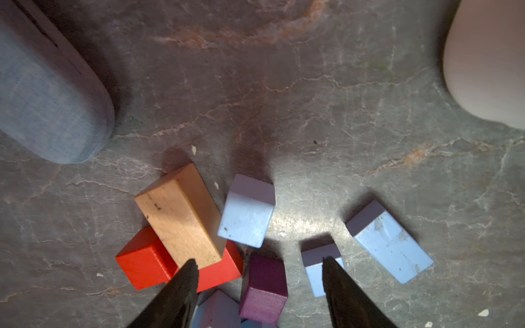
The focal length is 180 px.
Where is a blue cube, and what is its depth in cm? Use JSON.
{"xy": [246, 215], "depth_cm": 11.1}
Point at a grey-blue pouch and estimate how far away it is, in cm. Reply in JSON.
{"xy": [43, 99], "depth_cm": 9.0}
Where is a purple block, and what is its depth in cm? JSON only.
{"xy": [264, 287], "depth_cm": 12.9}
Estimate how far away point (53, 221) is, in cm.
14.9
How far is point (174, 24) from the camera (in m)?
0.109
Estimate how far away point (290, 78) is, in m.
0.117
